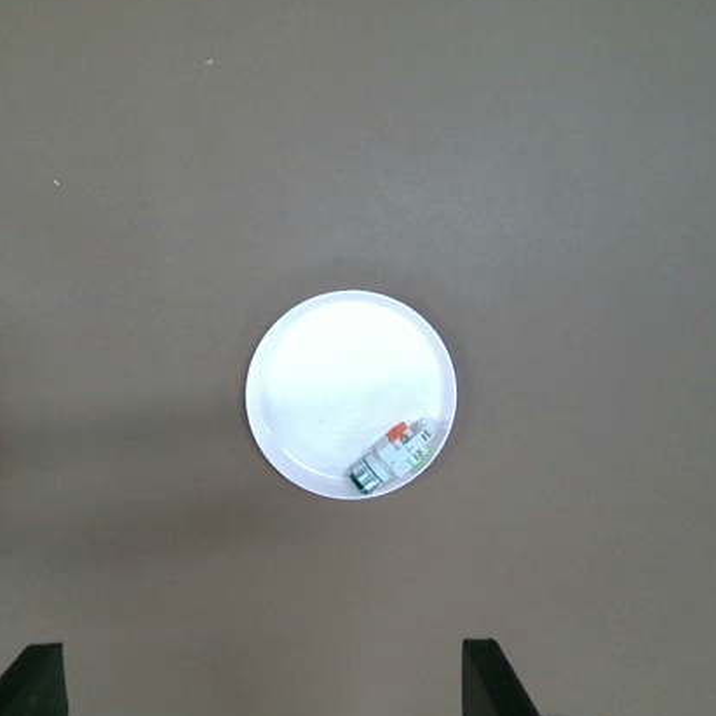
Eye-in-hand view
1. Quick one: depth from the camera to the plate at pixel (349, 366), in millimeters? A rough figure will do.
about 599 millimetres
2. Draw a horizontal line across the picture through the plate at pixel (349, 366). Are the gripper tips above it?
no
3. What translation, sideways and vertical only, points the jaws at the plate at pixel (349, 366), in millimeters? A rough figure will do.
51 millimetres to the right, 46 millimetres up
